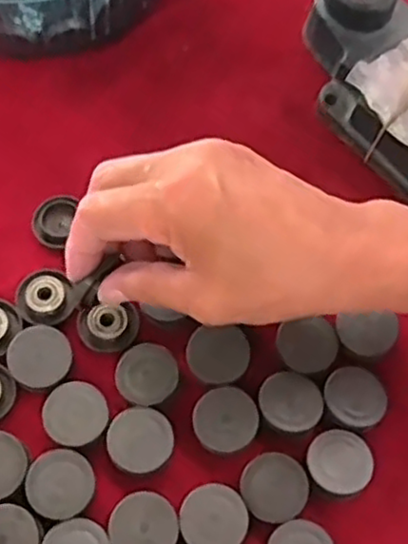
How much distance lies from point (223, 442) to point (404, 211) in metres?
0.142

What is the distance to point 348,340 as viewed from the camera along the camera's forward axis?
0.365m

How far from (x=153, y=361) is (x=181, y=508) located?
75mm

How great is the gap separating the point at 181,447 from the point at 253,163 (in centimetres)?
14.6

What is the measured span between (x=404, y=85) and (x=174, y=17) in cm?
16.2

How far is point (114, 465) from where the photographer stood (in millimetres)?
336

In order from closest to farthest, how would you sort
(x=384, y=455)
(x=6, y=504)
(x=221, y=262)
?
(x=221, y=262) → (x=6, y=504) → (x=384, y=455)

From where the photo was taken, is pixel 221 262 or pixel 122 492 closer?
pixel 221 262

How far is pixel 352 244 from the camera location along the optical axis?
11.23 inches

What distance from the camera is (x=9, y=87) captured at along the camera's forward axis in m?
0.432

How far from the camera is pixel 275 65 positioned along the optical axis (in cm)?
46.0

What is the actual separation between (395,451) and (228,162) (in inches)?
7.12

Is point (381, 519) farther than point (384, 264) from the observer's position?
Yes

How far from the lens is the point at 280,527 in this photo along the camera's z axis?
32.7cm

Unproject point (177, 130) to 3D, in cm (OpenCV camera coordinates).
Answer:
(-1.7, -8.7, 42.7)

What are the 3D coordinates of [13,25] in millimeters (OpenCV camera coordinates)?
(-113, -145, 408)

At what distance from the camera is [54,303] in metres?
0.377

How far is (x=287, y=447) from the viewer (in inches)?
13.55

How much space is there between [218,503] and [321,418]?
0.068 metres

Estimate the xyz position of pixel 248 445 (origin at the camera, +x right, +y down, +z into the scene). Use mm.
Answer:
(23, 88, 343)

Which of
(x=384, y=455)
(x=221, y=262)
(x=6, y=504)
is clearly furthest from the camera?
(x=384, y=455)

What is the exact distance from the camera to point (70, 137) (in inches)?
16.49
